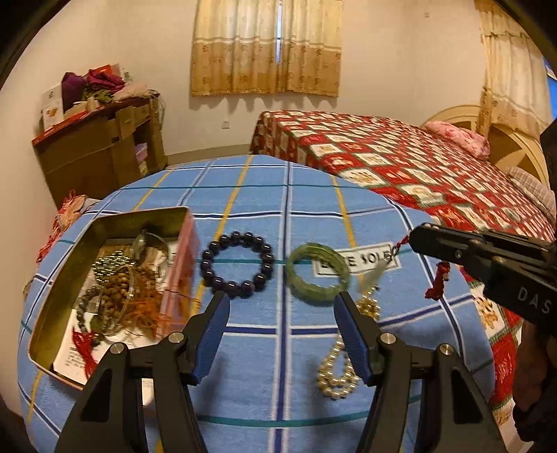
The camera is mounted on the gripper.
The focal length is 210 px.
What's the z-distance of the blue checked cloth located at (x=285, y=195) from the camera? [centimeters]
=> The depth is 30.8cm.
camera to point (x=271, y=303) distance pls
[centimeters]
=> About 18.3cm.
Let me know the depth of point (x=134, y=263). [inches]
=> Approximately 7.5in.
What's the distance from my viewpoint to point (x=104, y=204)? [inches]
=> That's 11.1in.
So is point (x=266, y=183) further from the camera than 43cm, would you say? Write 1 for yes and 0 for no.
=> 0
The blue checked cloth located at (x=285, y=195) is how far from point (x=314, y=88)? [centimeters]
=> That's roughly 209.8cm.
